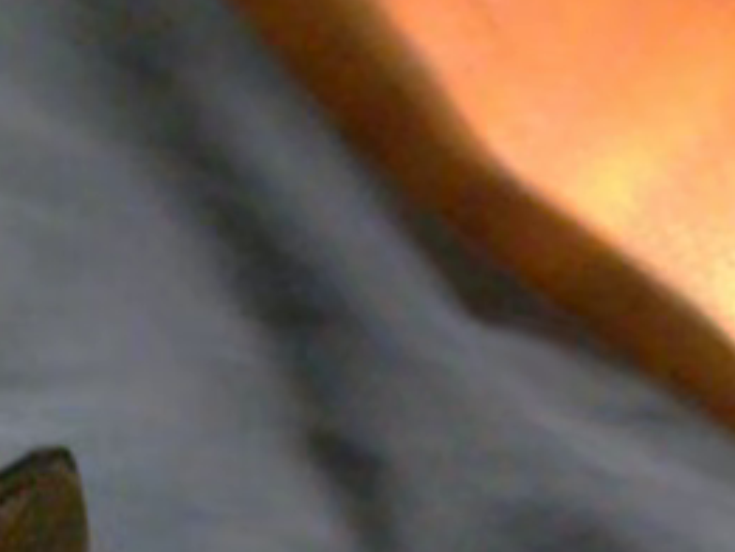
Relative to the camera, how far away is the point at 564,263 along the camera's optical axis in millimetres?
157

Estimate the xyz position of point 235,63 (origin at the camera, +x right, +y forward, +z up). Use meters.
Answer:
(-0.023, 0.161, 0.037)

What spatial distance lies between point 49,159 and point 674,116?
0.115m

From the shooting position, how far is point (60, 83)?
17.3 centimetres

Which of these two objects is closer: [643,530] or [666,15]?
[666,15]

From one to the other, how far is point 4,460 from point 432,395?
0.095 metres

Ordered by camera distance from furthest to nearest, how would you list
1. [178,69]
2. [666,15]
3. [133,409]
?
[133,409] → [178,69] → [666,15]

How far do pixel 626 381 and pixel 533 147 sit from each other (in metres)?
0.045

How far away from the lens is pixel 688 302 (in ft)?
0.501

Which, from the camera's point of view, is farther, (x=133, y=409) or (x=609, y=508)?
(x=133, y=409)

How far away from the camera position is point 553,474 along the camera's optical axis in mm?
171

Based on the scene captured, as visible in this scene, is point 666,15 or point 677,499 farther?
point 677,499

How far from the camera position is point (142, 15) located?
16.2 centimetres

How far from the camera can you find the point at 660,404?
16.0cm

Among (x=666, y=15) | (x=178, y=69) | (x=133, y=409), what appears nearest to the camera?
(x=666, y=15)

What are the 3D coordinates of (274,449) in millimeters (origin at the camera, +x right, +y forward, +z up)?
(-17, 186, -33)

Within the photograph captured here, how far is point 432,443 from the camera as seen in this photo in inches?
6.93

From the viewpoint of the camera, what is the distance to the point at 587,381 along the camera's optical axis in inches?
6.41

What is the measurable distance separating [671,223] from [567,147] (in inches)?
0.86

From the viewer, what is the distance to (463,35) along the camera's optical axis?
14.9 cm

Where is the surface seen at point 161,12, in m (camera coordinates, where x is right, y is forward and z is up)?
(-0.035, 0.161, 0.046)

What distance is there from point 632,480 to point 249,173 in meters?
0.089
